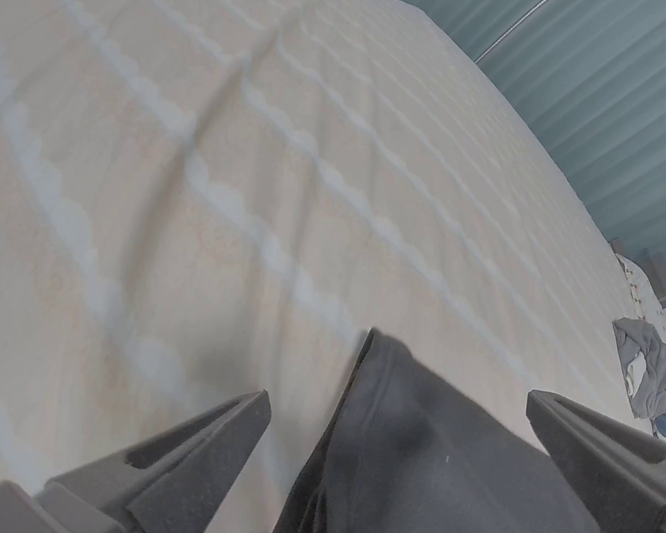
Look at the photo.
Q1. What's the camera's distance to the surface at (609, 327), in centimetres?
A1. About 42.8 cm.

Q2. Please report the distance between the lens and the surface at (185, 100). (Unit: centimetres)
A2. About 15.8 cm.

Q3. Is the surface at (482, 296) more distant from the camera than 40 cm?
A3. No.

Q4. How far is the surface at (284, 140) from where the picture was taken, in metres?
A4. About 0.186 m.

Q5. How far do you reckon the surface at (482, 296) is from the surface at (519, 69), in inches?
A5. About 56.0 in.

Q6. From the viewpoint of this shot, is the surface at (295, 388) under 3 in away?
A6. No.

